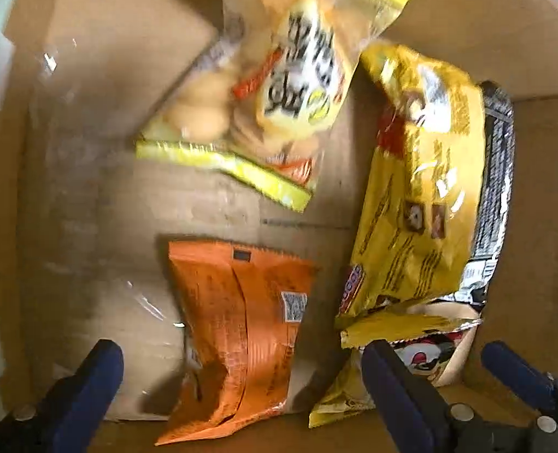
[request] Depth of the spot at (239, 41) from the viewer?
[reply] 12.6 cm.
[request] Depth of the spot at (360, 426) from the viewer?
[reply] 16.0 cm.
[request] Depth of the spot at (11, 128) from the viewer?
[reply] 9.4 cm.
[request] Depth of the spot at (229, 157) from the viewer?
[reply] 13.1 cm.
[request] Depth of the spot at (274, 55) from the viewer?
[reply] 11.4 cm.
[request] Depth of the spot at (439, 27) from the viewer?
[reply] 14.8 cm.
